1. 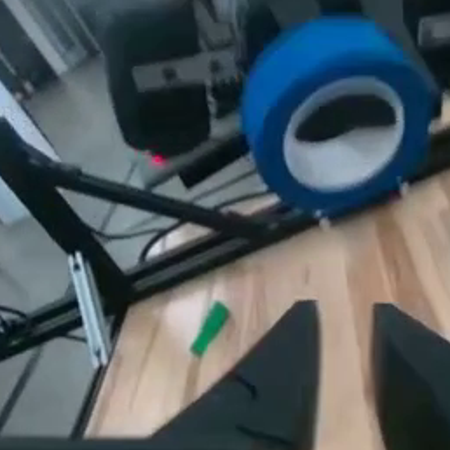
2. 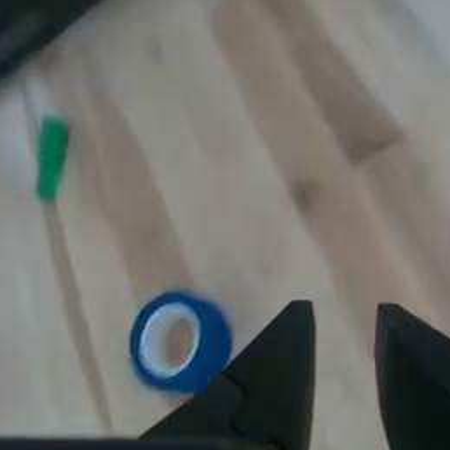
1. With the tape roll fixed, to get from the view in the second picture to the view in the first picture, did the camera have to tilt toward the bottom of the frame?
yes
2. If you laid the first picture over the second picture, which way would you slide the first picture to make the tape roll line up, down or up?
down
